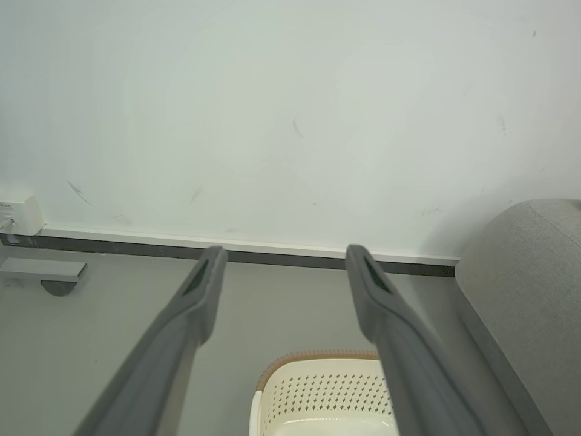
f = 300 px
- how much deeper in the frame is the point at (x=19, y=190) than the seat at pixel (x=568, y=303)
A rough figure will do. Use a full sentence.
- Depth-wise, the point at (x=19, y=190) exceeds the seat at pixel (x=568, y=303) by 189 mm.
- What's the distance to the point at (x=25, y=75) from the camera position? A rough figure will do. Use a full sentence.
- Looking through the camera, the point at (x=25, y=75) is about 513 mm away.
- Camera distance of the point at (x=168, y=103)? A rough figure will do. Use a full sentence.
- By my estimate, the point at (x=168, y=103) is 562 mm from the camera.
